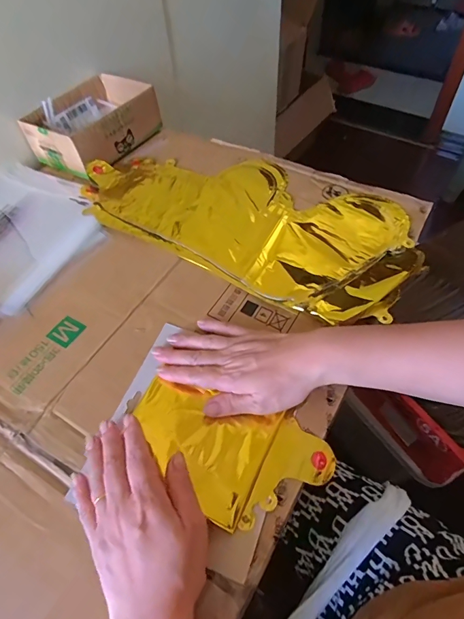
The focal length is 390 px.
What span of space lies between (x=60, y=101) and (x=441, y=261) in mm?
765

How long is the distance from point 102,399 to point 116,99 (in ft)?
1.857

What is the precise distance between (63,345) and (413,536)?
47.2cm

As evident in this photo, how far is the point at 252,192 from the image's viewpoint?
0.561m

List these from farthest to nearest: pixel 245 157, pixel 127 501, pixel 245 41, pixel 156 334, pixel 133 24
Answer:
pixel 245 41 → pixel 133 24 → pixel 245 157 → pixel 156 334 → pixel 127 501

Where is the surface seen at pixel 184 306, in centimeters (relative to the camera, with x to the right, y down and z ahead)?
(-5.6, -0.4, 45.4)

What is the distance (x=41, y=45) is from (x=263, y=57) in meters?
0.708

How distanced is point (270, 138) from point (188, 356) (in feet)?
3.929

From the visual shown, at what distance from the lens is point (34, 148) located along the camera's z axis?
24.58 inches

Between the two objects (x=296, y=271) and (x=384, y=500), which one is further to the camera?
(x=384, y=500)

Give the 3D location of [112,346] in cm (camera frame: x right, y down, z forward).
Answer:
(-12.9, 4.0, 42.0)

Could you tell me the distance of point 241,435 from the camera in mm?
358

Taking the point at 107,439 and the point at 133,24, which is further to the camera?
the point at 133,24

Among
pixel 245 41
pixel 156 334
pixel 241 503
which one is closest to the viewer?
pixel 241 503

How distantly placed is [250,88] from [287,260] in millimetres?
1026

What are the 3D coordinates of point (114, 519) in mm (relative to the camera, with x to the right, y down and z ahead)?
(-86, 154, 285)

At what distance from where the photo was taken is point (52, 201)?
57.6 cm

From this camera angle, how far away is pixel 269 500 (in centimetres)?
33.0

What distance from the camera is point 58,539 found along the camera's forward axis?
0.315 m

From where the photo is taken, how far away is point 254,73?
124.6 centimetres

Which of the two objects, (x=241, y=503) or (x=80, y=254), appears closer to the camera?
(x=241, y=503)

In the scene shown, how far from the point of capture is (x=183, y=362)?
39.0 centimetres

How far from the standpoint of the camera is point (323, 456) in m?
0.352
